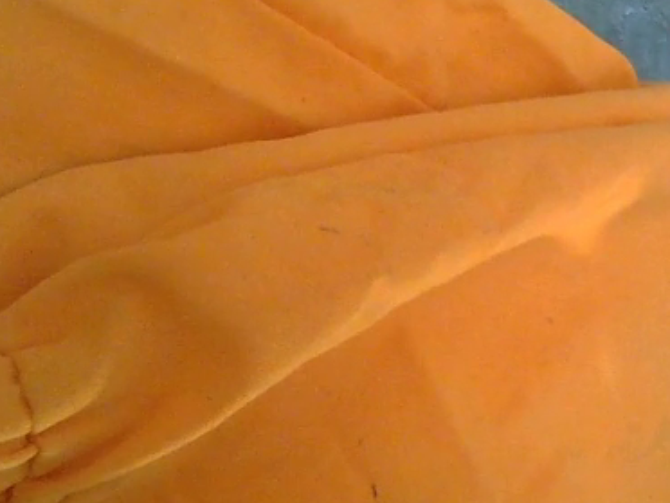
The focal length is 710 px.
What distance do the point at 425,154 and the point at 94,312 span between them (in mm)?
71

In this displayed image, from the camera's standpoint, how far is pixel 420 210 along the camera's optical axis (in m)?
0.135

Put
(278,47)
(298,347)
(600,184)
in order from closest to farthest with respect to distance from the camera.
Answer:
(298,347)
(278,47)
(600,184)

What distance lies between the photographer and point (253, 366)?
110 millimetres

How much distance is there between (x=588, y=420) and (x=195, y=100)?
0.359ft

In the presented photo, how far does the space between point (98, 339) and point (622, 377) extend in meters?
0.122

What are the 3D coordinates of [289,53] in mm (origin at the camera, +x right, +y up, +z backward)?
(-8, 38, -139)

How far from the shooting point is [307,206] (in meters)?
0.124

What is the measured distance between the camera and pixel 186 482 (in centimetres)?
11.2

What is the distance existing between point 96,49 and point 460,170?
70 millimetres

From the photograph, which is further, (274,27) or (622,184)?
(622,184)

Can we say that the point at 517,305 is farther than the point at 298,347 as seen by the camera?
Yes

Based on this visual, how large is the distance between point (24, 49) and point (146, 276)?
0.130ft

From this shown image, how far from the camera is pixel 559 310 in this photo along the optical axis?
0.521 feet

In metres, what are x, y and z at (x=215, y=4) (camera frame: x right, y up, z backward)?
(-0.021, 0.044, -0.132)

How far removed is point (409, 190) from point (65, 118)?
60 mm

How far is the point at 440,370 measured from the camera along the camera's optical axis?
14.2 cm

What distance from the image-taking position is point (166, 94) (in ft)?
0.413

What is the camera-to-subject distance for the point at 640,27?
25.0cm

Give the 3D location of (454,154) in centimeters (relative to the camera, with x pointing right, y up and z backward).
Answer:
(2.5, 2.0, -14.6)

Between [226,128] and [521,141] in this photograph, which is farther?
[521,141]

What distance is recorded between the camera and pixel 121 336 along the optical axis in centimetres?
10.6

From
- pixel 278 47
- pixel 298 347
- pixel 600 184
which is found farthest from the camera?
pixel 600 184
